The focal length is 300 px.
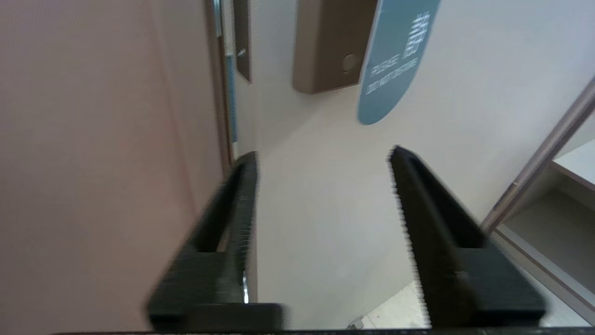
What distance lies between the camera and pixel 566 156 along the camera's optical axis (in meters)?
0.91

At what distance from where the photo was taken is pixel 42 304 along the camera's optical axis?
337mm

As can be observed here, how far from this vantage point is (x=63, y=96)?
0.23 metres

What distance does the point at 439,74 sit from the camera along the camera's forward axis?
14.28 inches

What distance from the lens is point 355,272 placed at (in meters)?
0.62

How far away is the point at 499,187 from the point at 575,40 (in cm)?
45.2

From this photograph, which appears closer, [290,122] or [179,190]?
[290,122]

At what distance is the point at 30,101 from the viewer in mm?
222

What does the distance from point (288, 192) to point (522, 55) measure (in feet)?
1.39

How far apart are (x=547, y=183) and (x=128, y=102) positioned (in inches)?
52.78

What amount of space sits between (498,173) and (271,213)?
28.14 inches

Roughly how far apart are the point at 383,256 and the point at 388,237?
7.8 centimetres

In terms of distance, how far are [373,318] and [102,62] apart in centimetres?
93.9

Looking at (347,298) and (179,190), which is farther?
(347,298)

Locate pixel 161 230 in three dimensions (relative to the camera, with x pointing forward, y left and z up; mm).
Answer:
(359, 162, -72)

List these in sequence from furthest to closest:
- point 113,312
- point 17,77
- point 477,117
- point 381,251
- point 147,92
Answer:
point 381,251 → point 477,117 → point 113,312 → point 147,92 → point 17,77

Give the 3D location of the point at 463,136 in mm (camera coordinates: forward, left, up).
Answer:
(509, -280, 57)

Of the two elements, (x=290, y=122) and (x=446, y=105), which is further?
(x=446, y=105)

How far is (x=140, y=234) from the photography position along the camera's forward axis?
13.66 inches

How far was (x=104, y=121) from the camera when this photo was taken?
257mm

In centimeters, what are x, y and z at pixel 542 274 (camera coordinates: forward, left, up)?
(100.0, -81.8, -35.2)

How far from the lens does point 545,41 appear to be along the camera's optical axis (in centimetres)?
47.4

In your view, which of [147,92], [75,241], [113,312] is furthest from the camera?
[113,312]
